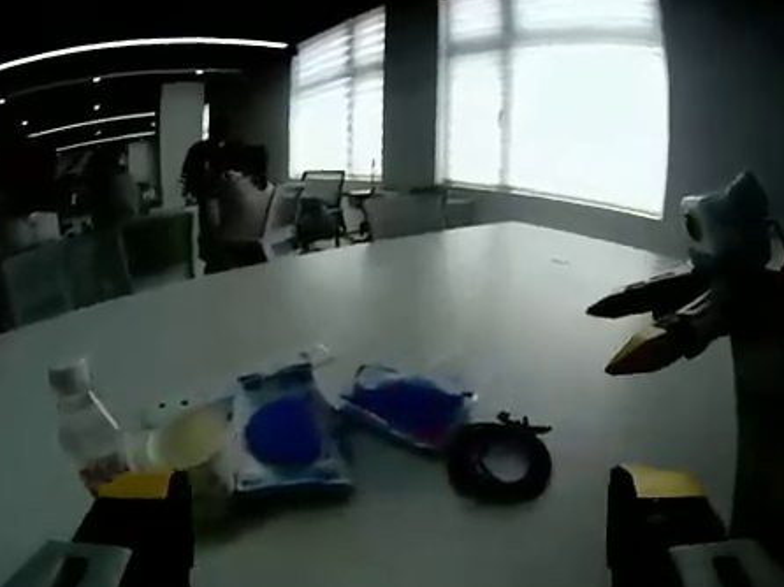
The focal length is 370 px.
**Question:** Teleop here, how wide is the blue tissue pack at <419, 410> so I can set the jaws?
a) 77 mm
b) 107 mm
**Answer:** a

**Question:** What's the range from the camera to the blue tissue pack at <419, 410>?
a) 276 mm
b) 191 mm
c) 399 mm
**Answer:** c

